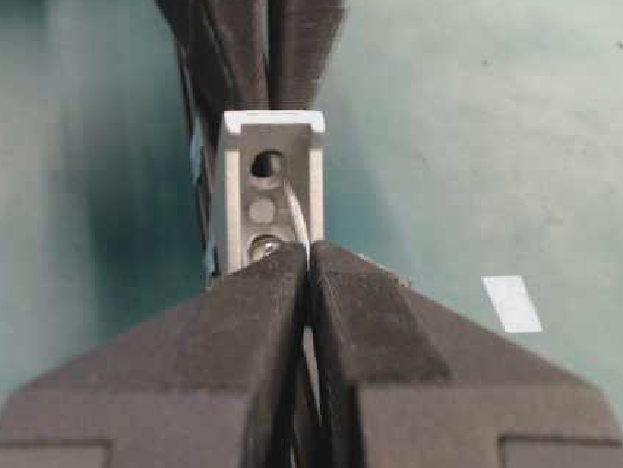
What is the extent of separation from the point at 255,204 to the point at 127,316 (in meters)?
0.051

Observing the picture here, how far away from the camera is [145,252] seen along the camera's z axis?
229 mm

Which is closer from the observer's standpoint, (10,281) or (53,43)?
(10,281)

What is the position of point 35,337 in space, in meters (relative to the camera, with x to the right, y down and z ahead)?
(-0.041, 0.015, 0.138)

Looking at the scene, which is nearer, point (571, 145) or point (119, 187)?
point (119, 187)

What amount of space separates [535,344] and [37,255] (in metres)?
0.134

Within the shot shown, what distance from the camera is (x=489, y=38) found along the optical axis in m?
0.315

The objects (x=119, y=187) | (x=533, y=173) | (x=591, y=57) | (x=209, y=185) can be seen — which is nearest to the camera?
(x=209, y=185)

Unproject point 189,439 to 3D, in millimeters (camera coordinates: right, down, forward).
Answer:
(-8, 13, 61)

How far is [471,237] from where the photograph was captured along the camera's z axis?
0.253 meters

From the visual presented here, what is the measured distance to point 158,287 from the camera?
0.731 ft

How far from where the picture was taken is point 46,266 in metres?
0.221

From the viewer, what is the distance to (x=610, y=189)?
27.4cm

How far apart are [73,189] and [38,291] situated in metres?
0.104

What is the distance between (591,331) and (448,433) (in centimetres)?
6.0

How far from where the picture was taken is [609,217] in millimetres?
266

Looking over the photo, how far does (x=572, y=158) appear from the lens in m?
0.281

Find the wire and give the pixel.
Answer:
(297,218)
